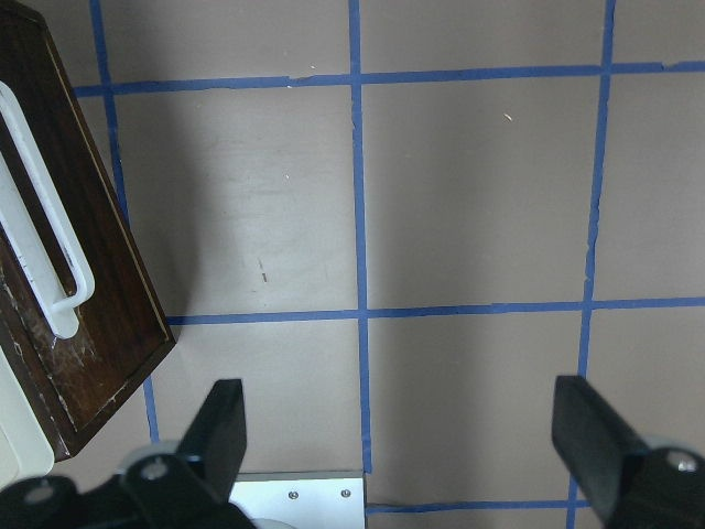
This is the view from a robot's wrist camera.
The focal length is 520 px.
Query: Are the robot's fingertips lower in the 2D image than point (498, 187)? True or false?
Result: true
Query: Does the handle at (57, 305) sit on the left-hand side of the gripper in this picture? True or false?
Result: true
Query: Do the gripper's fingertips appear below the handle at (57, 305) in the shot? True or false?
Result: true
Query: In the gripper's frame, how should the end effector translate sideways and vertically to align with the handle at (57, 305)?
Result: left by 226 millimeters, down by 32 millimeters
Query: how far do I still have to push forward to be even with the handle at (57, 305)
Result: 190 millimeters
